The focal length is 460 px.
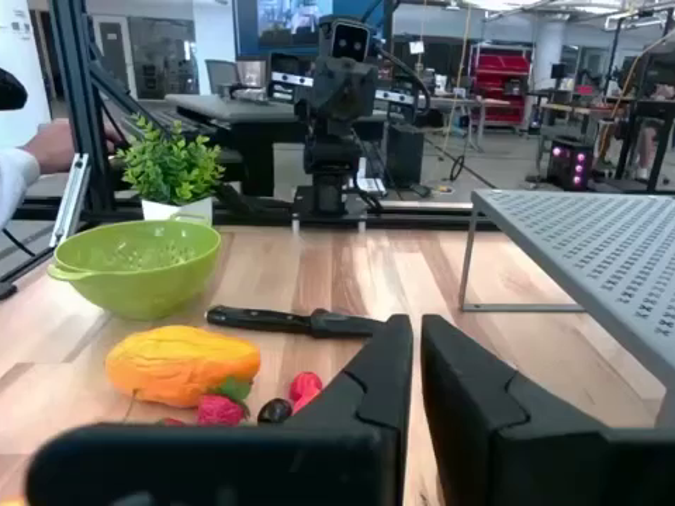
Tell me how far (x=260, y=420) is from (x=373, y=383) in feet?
0.907

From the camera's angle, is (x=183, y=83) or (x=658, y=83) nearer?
(x=658, y=83)

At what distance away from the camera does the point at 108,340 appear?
0.436 metres

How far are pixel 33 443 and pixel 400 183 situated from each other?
429.0 centimetres

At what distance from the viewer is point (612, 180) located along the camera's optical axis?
445.1 centimetres

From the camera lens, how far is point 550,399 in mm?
64

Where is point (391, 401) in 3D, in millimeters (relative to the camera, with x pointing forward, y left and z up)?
(65, -8, -21)

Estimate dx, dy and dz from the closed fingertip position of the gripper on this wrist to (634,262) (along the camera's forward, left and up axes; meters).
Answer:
(0.186, -0.182, 0.013)

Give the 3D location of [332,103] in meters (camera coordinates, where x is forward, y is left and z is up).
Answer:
(0.531, 0.004, 0.172)

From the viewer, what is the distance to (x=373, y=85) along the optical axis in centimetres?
52.6

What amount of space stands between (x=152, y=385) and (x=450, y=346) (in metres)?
0.301

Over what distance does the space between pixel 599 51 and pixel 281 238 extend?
17.189ft

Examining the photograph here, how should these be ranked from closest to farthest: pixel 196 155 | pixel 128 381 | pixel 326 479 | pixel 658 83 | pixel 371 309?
pixel 326 479, pixel 128 381, pixel 371 309, pixel 196 155, pixel 658 83

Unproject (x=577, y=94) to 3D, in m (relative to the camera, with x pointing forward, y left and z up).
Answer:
(4.599, -2.505, 1.652)

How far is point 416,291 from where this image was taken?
0.550 metres

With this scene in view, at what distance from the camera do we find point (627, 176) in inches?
171.44

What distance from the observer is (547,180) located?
4788 millimetres

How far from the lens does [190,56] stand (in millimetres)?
4666

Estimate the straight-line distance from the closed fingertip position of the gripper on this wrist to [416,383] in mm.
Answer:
291

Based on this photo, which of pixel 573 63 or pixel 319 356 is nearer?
pixel 319 356

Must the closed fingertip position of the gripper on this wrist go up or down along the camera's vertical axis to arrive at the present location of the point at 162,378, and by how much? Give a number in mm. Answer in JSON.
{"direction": "down", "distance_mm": 69}

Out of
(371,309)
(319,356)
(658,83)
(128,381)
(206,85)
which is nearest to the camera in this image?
(128,381)

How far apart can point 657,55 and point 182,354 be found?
15.459ft

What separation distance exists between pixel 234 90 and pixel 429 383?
130.8 centimetres

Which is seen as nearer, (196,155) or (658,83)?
(196,155)

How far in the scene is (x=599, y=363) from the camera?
0.414 m

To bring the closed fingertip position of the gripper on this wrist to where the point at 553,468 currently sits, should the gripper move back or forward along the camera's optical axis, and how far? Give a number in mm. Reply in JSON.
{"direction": "back", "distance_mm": 65}
